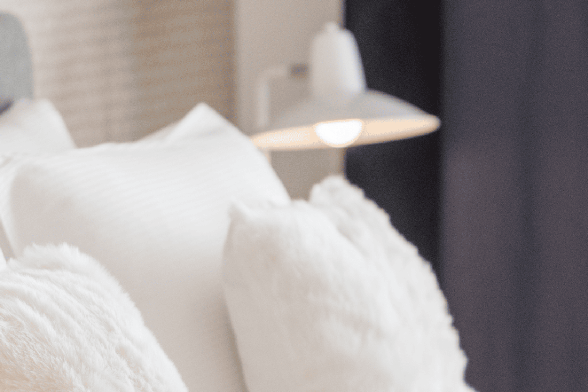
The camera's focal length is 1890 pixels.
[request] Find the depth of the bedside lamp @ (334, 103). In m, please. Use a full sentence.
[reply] The bedside lamp @ (334, 103) sits 3.27 m from the camera.
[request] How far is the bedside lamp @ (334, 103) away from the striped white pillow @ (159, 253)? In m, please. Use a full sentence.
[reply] The actual distance between the bedside lamp @ (334, 103) and the striped white pillow @ (159, 253) is close to 0.85 m.
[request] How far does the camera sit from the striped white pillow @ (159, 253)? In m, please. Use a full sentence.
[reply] The depth of the striped white pillow @ (159, 253) is 2.51 m.
